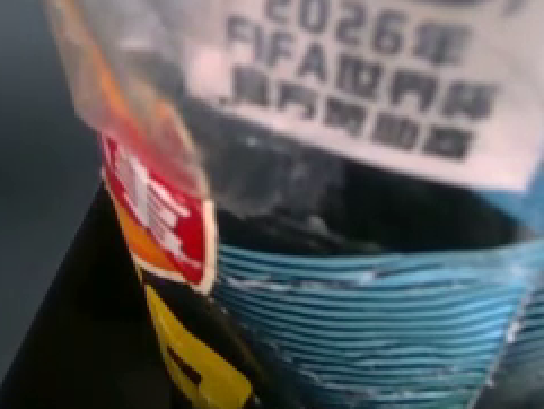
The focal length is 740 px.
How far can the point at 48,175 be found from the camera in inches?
11.48

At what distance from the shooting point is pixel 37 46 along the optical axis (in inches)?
12.94

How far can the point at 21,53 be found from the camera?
32.5 cm

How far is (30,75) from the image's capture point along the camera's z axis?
31.8cm
